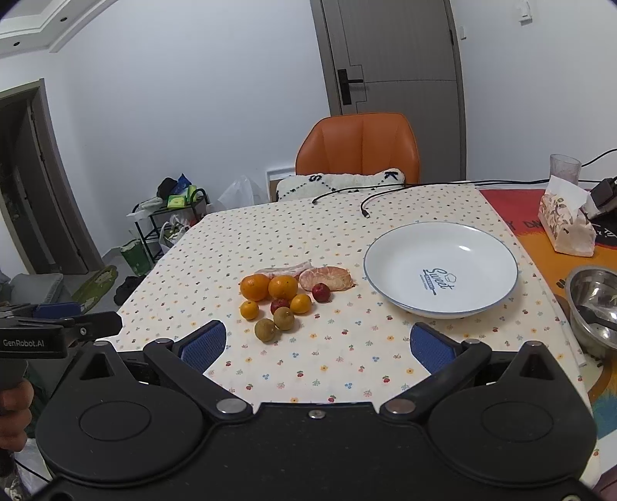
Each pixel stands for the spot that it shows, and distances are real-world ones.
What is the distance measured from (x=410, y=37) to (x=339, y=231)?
1602 mm

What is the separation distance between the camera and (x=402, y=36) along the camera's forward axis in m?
1.336

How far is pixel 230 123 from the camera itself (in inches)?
68.74

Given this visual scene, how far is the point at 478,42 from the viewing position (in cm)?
103.7

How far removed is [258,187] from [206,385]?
6.207ft

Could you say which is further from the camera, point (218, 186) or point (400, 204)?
point (218, 186)

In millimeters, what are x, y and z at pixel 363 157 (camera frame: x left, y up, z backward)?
(-173, 364, -1026)

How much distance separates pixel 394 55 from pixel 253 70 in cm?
89.0

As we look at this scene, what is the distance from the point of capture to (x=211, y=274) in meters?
0.481

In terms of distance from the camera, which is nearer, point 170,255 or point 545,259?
point 545,259

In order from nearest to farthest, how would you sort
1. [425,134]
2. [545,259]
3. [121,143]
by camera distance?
1. [545,259]
2. [425,134]
3. [121,143]

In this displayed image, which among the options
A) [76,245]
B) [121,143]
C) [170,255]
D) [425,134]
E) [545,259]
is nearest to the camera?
[545,259]

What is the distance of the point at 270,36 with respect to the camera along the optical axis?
1409 millimetres

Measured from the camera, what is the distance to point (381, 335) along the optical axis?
311mm

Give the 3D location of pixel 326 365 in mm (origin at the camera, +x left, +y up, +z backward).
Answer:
(-10, -117, -288)

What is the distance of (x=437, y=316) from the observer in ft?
0.928

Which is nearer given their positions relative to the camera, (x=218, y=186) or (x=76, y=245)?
(x=218, y=186)

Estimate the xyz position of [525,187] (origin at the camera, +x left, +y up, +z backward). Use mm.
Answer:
(-537, 173, -585)

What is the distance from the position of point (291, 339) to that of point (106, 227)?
2841 mm

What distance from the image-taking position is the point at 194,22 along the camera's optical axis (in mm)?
1335

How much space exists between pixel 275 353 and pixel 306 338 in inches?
1.60

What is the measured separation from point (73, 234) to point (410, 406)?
3178mm

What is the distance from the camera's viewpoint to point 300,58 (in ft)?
4.881
